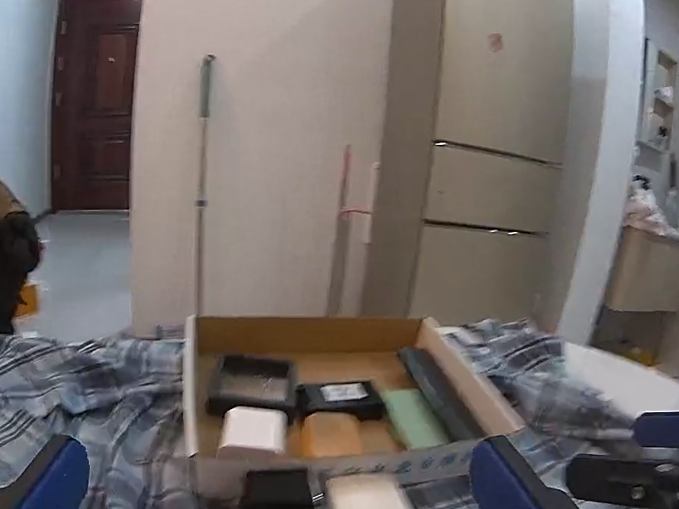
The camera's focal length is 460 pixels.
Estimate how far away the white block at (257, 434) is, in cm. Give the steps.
True span ~ 4.3 cm
Edges: (222, 432), (286, 436)
Span in the image = sqrt((286 - 222)**2 + (436 - 432)**2) = 64 px
Depth = focal length * true span / span in the image = 460 * 4.3 / 64 = 30.9 cm
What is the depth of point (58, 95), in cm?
362.7
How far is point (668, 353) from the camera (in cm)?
203.9
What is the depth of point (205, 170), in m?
1.632
